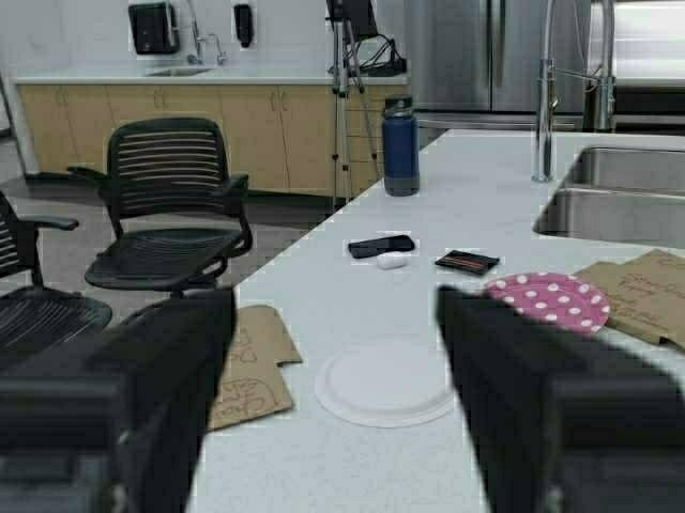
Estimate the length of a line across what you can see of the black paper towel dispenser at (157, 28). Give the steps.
Physical size ≈ 29.9 cm
Edge pixels: (132, 31), (176, 26)
Size in pixels = √((176 − 132)² + (31 − 26)²) = 44 px
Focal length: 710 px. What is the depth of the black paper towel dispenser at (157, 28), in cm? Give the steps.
Distance = focal length × physical size / size in pixels = 710 × 29.9 / 44 = 482.5 cm
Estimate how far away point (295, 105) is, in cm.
400.8
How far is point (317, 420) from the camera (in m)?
0.91
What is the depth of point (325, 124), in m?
3.98
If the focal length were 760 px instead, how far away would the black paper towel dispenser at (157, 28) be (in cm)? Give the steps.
Distance = focal length × physical size / size in pixels = 760 × 29.9 / 44 = 516.5 cm
